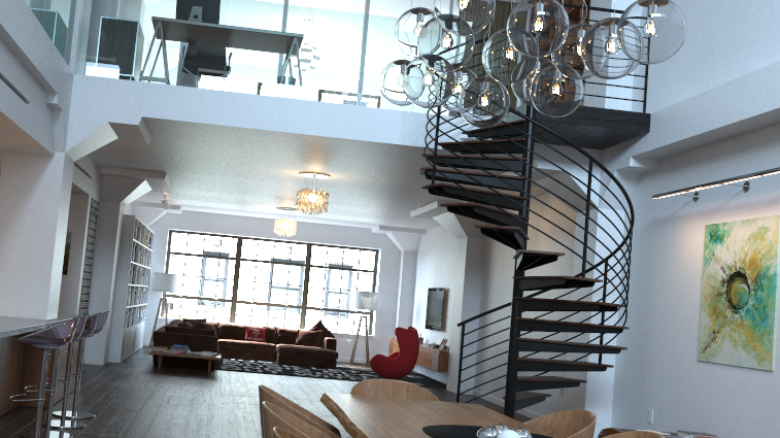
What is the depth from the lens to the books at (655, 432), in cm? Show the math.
Edge pixels: (632, 431), (672, 434)
Physical span across the line of sight ≈ 31.7 cm
Span in pixels = √((672 - 632)² + (434 - 431)²) = 40 px
Focal length ≈ 910 px
Depth = focal length × physical span / span in pixels = 910 × 31.7 / 40 = 721.2 cm
